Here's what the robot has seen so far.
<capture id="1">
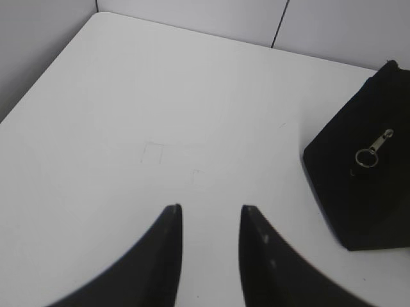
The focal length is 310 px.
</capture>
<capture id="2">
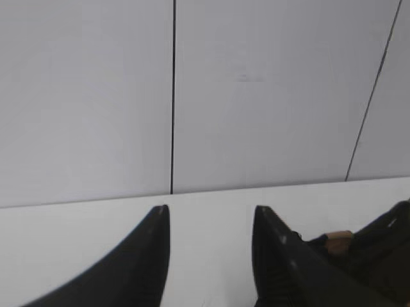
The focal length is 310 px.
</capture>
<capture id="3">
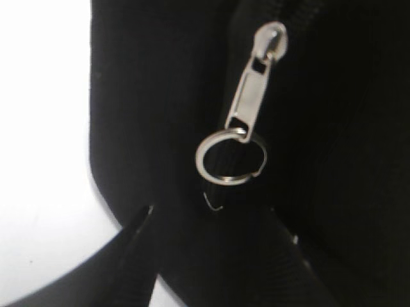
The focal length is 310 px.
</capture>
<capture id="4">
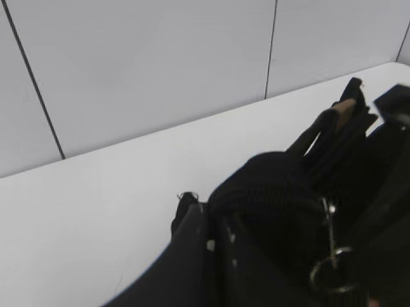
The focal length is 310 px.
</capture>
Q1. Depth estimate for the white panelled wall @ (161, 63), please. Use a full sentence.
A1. The photo places the white panelled wall @ (161, 63) at a depth of 20.2 inches.

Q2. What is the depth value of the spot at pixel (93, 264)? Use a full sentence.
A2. Measured from the camera, the spot at pixel (93, 264) is 14.3 inches away.

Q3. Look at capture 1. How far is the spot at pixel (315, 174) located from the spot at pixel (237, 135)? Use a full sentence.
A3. From the spot at pixel (315, 174) to the spot at pixel (237, 135) it is 5.3 inches.

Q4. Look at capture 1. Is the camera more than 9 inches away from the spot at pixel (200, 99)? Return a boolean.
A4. True

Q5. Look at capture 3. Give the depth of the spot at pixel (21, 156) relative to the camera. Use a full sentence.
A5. The spot at pixel (21, 156) is at a depth of 8.3 inches.

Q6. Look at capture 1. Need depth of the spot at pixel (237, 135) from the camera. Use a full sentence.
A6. From where the picture was taken, the spot at pixel (237, 135) is about 20.2 inches away.

